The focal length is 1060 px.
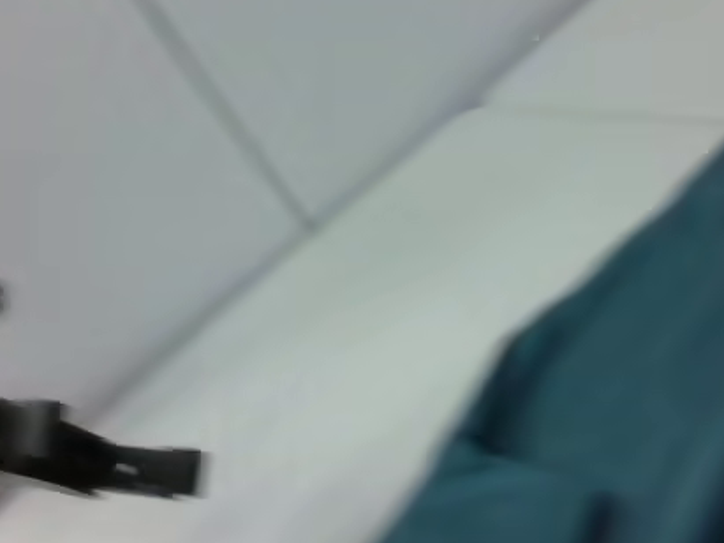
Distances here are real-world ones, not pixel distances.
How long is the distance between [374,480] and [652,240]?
197 millimetres

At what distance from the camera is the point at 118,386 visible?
0.85m

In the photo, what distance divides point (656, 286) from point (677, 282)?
11 mm

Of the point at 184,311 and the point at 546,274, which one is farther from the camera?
the point at 184,311

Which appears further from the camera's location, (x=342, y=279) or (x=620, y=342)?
(x=342, y=279)

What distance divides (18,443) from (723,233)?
357mm

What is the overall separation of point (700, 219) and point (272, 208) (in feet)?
1.30

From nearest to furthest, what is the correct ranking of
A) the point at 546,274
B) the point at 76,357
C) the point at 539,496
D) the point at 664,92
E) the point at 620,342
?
the point at 539,496
the point at 620,342
the point at 546,274
the point at 664,92
the point at 76,357

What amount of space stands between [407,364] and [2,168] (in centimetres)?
35.0

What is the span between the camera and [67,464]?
46.3cm

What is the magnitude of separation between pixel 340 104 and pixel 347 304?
0.21 m

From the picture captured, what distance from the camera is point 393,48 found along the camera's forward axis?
89.9 centimetres

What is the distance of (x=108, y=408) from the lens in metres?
0.84

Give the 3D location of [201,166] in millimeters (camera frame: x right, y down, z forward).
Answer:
(-128, -84, 846)

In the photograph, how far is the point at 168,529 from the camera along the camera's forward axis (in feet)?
2.14

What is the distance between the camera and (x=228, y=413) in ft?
2.38

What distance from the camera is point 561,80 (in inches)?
33.14

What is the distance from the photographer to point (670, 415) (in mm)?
473

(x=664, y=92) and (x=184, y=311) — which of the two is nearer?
(x=664, y=92)

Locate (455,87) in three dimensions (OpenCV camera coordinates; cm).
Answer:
(8.1, -16.0, 92.8)

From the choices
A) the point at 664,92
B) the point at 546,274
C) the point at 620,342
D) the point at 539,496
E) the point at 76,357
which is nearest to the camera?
the point at 539,496

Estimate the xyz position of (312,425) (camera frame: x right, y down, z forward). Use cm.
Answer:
(-3.0, 9.4, 65.0)

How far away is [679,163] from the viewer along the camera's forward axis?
0.65 m
